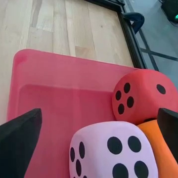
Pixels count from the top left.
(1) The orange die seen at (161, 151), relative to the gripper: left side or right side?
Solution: right
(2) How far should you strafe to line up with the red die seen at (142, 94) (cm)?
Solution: right: 7 centimeters
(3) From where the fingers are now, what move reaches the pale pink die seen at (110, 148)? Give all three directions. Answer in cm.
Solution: right: 1 centimeter; down: 6 centimeters; forward: 3 centimeters
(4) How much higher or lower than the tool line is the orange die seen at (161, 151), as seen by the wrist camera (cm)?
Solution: down: 8 centimeters
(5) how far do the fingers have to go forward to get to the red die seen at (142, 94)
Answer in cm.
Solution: 12 centimeters
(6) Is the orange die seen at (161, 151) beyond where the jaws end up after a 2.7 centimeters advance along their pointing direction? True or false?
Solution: true
